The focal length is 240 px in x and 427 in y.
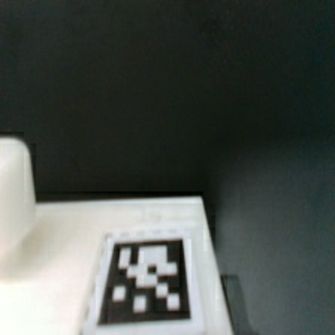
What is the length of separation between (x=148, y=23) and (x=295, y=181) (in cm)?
6.4

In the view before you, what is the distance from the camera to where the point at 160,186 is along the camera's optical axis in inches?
3.54

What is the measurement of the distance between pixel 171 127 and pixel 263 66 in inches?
1.38

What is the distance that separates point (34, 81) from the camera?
0.271ft

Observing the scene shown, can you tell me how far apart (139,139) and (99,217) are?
21mm

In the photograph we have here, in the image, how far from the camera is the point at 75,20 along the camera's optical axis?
0.262ft

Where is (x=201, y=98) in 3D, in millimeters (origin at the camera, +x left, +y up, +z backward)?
(-11, 14, -85)

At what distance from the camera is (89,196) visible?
0.09 m

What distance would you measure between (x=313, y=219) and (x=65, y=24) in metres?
0.10

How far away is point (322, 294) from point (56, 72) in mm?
116

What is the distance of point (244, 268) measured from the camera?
3.81 inches

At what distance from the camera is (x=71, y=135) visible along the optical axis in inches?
3.38

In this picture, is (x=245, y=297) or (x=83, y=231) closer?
(x=83, y=231)

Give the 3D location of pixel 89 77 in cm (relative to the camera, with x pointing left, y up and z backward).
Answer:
(2.8, 1.7, -8.3)

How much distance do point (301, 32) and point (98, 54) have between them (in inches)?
2.79

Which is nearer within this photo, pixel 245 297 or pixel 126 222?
pixel 126 222

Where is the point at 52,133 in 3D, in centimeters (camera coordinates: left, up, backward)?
(4.2, 0.6, -8.6)

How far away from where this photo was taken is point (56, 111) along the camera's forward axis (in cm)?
8.4

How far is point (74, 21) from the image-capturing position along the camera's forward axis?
0.08 m

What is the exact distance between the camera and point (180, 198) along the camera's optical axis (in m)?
0.09
